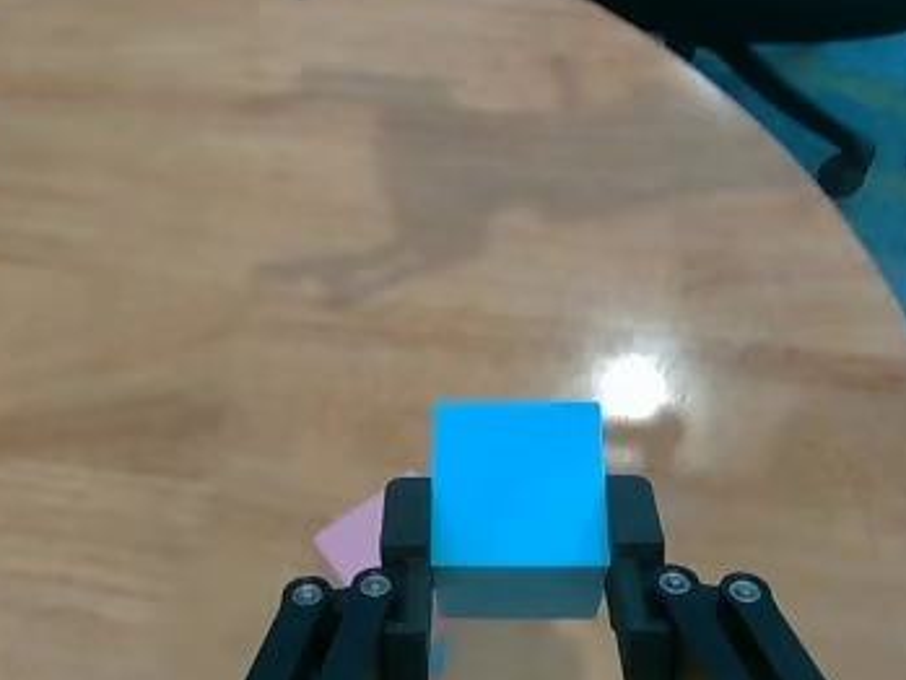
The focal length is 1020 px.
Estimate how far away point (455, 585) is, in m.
0.172
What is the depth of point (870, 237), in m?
1.367
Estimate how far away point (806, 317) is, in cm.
36.0
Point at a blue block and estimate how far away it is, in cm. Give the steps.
Pixel: (523, 546)
Edge pixels: (520, 403), (520, 616)
Size in pixels = 616 - 403 = 213 px
Actual size ≈ 3.7 cm
Depth = focal length · actual size / size in pixels = 1020 · 3.7 / 213 = 17.7 cm
